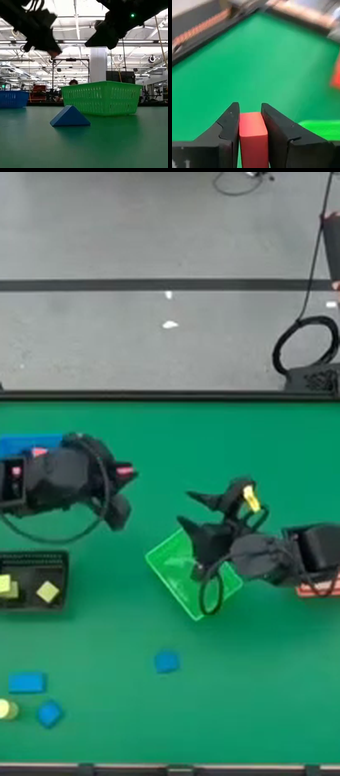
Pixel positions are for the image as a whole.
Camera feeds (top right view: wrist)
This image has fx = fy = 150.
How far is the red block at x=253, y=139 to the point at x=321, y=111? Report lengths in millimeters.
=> Somewhere around 304mm.
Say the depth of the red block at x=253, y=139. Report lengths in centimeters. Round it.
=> The camera is 7cm from the red block at x=253, y=139.
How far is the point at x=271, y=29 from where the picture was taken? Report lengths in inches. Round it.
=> Depth: 21in.
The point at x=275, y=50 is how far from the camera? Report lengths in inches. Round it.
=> The point at x=275, y=50 sits about 18in away.
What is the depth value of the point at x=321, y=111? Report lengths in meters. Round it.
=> Roughly 0.34m from the viewpoint.
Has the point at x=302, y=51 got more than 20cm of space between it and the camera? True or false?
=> True
